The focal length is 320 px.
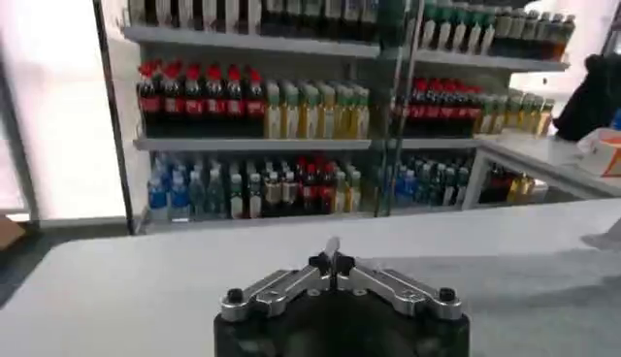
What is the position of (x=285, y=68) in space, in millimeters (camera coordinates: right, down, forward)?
(-117, -519, 1455)

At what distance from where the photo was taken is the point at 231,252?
0.426 m

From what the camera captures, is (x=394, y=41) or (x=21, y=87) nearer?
(x=394, y=41)

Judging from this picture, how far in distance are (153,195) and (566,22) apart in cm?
190.5

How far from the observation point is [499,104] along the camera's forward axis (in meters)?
1.457

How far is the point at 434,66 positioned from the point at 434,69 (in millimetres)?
18

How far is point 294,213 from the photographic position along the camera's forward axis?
1.336 m

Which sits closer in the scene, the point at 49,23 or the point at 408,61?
the point at 408,61

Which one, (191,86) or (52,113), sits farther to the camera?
(52,113)

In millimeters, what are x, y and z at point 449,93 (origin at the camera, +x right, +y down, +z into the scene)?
(598, -385, 1378)

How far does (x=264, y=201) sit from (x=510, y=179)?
124.0 centimetres

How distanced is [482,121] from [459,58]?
0.324 metres

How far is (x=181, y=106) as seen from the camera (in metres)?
1.099

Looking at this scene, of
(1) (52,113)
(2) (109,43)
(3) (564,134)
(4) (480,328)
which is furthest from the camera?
(1) (52,113)

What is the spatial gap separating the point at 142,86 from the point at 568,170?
1358mm

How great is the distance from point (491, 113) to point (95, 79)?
1890 mm

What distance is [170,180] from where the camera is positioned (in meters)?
1.211

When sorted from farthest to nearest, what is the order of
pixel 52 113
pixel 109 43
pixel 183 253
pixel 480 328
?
pixel 52 113 → pixel 109 43 → pixel 183 253 → pixel 480 328

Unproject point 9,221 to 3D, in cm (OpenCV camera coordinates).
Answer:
(-143.0, 18.5, 150.6)

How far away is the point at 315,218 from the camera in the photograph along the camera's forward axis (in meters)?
1.353

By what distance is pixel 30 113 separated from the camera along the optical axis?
153.1 centimetres

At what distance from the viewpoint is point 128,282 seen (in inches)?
14.07

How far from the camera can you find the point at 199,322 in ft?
1.029
